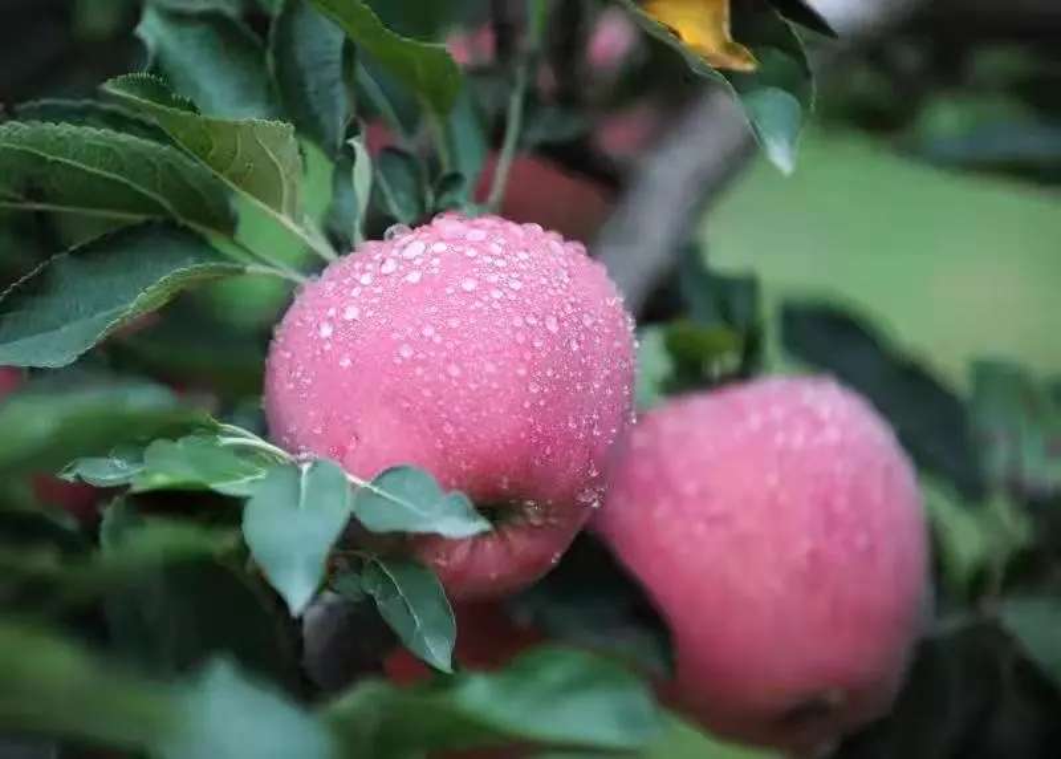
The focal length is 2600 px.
> the green leaf at 231,151 further than 30 centimetres from cam
Answer yes or no.
Yes.
> quick q: the pink apple at 464,382 under 75 centimetres from the cam? Answer yes or no.
Yes.
> More than 160 centimetres between the camera and the spot at 728,540? Answer yes or no.
No.
> How far is the spot at 496,372 from where the picture was taken?
Relative to the camera, the spot at 496,372 sits at a depth of 55.7 centimetres.
> distance from camera to the spot at 468,465?
Measured from the camera, the spot at 468,465 is 55.4 centimetres away.
> How distant is the pink apple at 464,382 from the green leaf at 231,151?
The vector from the green leaf at 231,151 to the pink apple at 464,382 has a length of 7.5 centimetres.
> How far apart, point to point, are the spot at 215,43 and the spot at 728,540?
Between the spot at 215,43 and the spot at 728,540, the distance is 19.5 centimetres.
> Estimate depth: the spot at 215,43.
The spot at 215,43 sits 63.6 centimetres from the camera.
